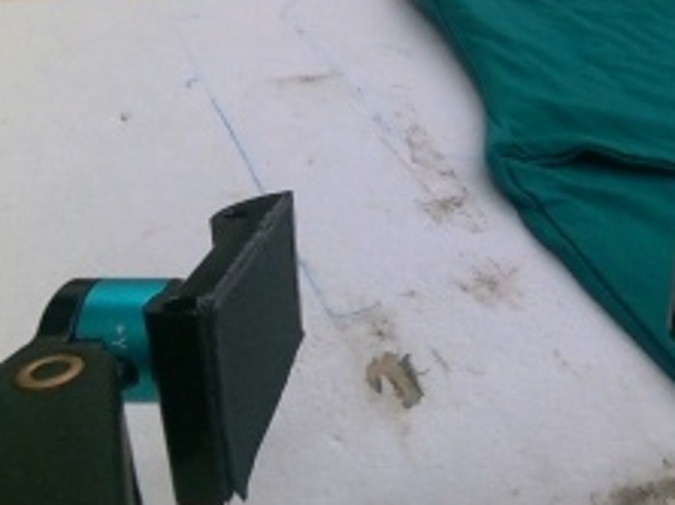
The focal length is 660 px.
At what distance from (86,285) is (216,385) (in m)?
0.023

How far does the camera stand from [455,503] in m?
0.133

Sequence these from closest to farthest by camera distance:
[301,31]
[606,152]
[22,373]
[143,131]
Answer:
[22,373] < [606,152] < [143,131] < [301,31]

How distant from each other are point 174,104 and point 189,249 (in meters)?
0.088

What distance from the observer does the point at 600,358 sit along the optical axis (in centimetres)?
15.9

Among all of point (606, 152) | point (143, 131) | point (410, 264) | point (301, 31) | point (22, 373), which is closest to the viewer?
point (22, 373)

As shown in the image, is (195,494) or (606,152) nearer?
(195,494)

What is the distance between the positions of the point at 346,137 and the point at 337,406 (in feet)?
0.383

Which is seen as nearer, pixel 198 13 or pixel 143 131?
pixel 143 131

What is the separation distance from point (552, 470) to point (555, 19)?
0.241 metres

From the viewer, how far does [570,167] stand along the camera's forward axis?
218 mm

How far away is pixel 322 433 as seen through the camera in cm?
14.7

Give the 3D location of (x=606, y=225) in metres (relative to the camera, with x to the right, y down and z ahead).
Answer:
(0.082, -0.008, 0.191)

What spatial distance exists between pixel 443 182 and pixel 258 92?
9.2cm

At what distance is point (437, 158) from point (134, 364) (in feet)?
0.541

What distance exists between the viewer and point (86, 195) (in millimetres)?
216

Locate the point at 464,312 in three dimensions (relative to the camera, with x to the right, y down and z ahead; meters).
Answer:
(0.034, 0.016, 0.173)

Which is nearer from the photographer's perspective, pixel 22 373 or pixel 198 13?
pixel 22 373

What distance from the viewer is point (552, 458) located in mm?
139

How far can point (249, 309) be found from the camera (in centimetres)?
8.7

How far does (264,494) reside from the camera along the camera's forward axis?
137mm

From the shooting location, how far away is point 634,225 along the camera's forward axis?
0.629 ft

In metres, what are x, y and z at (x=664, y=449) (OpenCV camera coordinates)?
(0.073, 0.044, 0.139)
